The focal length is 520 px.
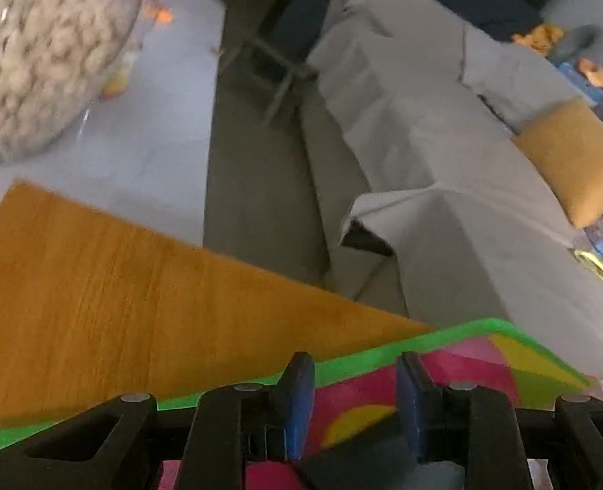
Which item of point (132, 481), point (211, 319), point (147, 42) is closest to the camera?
point (132, 481)

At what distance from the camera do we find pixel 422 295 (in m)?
0.81

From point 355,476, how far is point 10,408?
0.13 metres

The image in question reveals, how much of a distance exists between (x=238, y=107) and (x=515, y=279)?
1.22 meters

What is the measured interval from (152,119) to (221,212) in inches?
25.06

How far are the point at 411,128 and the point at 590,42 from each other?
3.714 ft

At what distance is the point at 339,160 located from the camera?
1.29m

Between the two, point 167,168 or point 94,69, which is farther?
point 167,168

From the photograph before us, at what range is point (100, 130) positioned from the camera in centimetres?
50.4

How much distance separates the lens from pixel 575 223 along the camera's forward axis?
1142 millimetres

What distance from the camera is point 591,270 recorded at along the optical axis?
0.92 m

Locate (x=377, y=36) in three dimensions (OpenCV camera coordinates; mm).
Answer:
(245, -706, 1632)

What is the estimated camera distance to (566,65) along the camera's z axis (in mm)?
1568

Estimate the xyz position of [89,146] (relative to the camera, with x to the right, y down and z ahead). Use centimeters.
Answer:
(-21.2, -9.6, 47.5)

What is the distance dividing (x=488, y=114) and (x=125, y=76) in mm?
1274

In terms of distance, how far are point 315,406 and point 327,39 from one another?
1696 millimetres

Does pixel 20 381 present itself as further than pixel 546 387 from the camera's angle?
No

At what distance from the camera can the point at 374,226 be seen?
932 mm

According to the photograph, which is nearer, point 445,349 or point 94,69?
point 445,349

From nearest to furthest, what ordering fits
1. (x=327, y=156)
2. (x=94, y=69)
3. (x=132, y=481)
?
(x=132, y=481)
(x=94, y=69)
(x=327, y=156)

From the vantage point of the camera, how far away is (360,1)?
5.620 ft

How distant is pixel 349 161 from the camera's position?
4.095 ft

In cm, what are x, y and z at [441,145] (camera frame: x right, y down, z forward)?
(29.3, -21.0, 104.7)
